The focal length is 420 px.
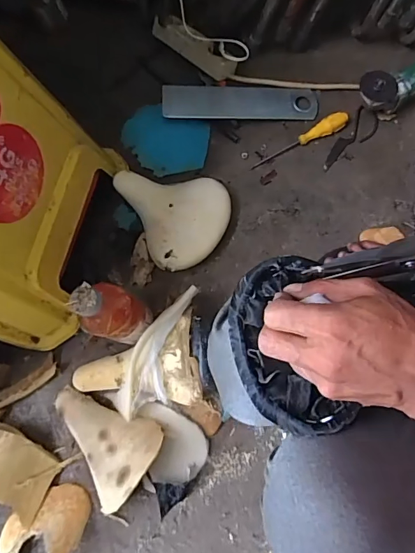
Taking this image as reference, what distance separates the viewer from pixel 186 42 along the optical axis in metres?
0.808

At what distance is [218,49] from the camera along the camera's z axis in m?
0.770

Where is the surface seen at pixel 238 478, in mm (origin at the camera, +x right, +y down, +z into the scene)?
(49, 292, 658)

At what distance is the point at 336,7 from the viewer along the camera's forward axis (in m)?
1.032

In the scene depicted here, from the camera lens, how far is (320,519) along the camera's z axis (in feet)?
0.965

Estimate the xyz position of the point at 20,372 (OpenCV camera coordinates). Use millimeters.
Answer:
(-291, 146, 723)

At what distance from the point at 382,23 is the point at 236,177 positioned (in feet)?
1.433

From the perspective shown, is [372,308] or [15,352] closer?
[372,308]

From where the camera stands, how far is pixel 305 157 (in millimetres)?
779

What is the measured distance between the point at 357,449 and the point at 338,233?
0.486m

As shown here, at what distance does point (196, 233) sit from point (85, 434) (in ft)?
1.114

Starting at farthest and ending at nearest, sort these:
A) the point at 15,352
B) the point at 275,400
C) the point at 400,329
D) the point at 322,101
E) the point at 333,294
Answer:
the point at 322,101 > the point at 15,352 > the point at 275,400 > the point at 333,294 > the point at 400,329

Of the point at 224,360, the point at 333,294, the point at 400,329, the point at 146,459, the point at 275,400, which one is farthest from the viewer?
the point at 146,459

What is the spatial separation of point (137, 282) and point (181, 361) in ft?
0.589

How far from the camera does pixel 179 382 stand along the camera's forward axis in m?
0.631

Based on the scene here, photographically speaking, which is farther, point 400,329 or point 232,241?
point 232,241

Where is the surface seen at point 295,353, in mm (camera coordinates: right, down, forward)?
(63, 52, 298)

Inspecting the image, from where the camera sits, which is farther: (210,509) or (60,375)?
(60,375)

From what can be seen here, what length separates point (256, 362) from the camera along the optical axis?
1.200ft

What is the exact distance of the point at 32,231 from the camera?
586 mm

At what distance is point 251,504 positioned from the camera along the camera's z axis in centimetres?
64.6

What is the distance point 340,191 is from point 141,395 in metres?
0.489

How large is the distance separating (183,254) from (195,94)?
0.328 meters
